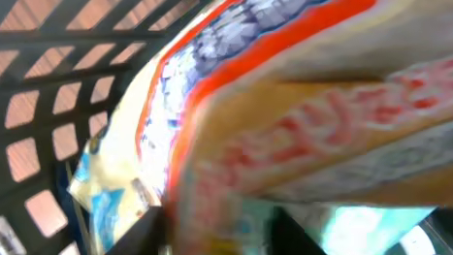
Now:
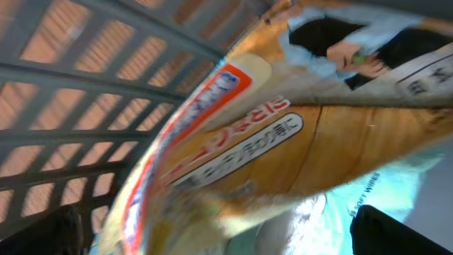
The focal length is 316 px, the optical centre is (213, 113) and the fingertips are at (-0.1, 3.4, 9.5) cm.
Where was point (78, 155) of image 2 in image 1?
[71, 59]
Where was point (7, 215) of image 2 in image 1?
out of view
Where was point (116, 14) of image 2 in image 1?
out of view
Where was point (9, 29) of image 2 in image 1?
out of view
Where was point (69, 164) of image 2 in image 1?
[60, 69]
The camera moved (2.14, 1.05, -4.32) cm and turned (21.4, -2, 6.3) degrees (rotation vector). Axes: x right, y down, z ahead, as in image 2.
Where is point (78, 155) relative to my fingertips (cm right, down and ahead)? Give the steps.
Match in image 1: (71, 59)
Lens distortion: small
Without the rotation = (71, 59) rotated by (-21.4, 2, -6.3) degrees = (84, 194)
Disparity in y = 194 - 155 = 39 px
Pixels from centre = 194 - 113 = 81 px
Depth = (focal length * move down - pixels from centre * move ahead) / disparity = (316 * 1.05 - 81 * (-4.32)) / 39 = (331.8 - (-349.92)) / 39 = 681.72 / 39 = 17.5 cm
Right of the camera = (x - centre x) * depth / focal length = (78 - 213) * 17.5 / 316 = -7.5 cm
Down from the camera = (y - centre y) * depth / focal length = (155 - 113) * 17.5 / 316 = 2.3 cm
From the fingertips = (right, down, depth) - fingertips = (-7.5, 2.3, 17.5) - (-0.1, 3.4, 9.5) = (-7.4, -1.1, 8.0) cm
Is that point where the fingertips would close? no
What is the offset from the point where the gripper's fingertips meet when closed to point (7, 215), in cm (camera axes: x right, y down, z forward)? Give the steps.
Match in image 1: out of view, so can't triangulate
Estimated depth ≈ 16.5 cm
Right of the camera ≈ -10.9 cm
Down from the camera ≈ 5.4 cm
From the fingertips = (right, down, depth) - fingertips = (-10.9, 5.4, 16.5) - (-0.1, 3.4, 9.5) = (-10.8, 2.0, 7.0) cm
Is that point where the fingertips would close? no
